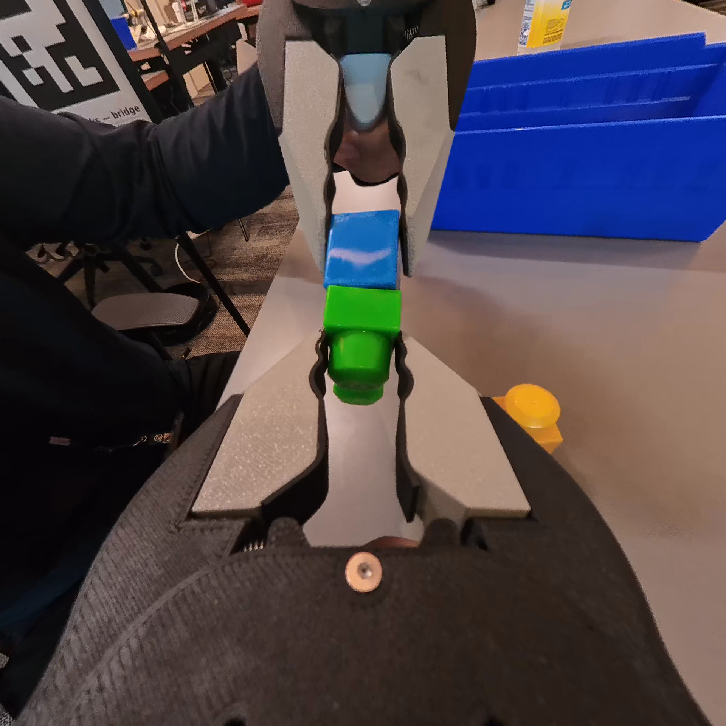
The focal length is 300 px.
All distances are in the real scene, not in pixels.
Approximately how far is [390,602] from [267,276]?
1.735 meters

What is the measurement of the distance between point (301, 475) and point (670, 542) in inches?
8.49

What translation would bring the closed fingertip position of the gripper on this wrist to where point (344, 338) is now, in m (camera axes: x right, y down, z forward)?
(-0.007, 0.005, -0.029)

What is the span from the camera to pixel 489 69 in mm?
375

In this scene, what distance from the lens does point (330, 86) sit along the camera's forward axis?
0.447ft

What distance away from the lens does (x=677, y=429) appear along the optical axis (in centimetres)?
19.6

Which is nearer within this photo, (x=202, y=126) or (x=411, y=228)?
(x=411, y=228)

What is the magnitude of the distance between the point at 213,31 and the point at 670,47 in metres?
2.728

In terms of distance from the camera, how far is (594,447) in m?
0.198

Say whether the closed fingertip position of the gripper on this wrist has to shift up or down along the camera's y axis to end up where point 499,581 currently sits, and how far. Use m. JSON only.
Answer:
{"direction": "down", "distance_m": 0.050}

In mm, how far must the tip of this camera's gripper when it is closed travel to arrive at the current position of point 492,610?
120

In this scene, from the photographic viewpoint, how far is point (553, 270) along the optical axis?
0.965ft

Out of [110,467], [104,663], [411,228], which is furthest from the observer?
[110,467]

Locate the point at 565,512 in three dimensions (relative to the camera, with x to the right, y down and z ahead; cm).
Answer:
(4.2, 3.1, 6.3)

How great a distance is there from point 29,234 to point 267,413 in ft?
1.353

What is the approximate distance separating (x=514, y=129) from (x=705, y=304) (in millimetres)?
209

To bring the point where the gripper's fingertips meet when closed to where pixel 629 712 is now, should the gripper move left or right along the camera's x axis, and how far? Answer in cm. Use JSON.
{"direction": "right", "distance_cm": 3.3}

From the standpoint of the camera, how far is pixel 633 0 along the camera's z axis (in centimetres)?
78.9

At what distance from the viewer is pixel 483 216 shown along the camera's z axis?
32.5 cm

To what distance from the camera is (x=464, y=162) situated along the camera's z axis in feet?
0.929

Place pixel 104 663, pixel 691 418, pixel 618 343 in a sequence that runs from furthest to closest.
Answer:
pixel 618 343 → pixel 691 418 → pixel 104 663

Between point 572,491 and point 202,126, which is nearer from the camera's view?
point 572,491

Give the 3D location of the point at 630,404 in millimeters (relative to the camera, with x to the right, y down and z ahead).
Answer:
(184, 28, 210)

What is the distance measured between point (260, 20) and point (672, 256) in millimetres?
364

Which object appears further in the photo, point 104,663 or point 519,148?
point 519,148

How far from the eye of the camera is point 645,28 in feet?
2.140

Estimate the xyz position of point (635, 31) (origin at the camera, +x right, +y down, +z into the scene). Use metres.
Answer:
(0.579, -0.705, 0.647)
